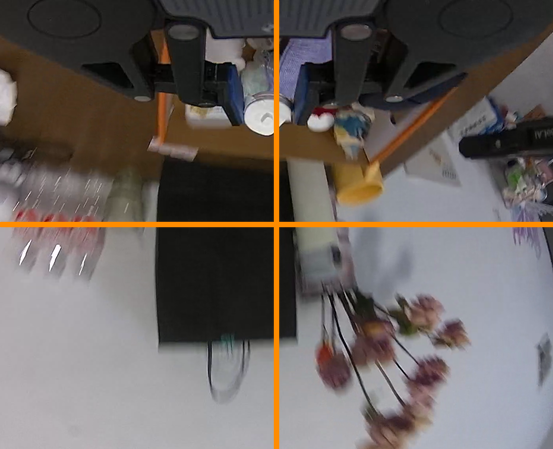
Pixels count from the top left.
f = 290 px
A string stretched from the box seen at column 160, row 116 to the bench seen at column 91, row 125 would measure 7.0 in.
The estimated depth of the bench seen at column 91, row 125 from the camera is 15.2 in.
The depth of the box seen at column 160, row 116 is 12.3 in.
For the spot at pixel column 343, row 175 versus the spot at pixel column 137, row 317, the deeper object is the spot at pixel column 343, row 175.
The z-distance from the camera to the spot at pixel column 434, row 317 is 19.3 in.
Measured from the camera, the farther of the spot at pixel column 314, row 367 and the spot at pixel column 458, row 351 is the spot at pixel column 458, row 351.
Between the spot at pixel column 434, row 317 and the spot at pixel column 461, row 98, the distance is 16.0 in.
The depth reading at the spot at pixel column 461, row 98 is 16.3 in.
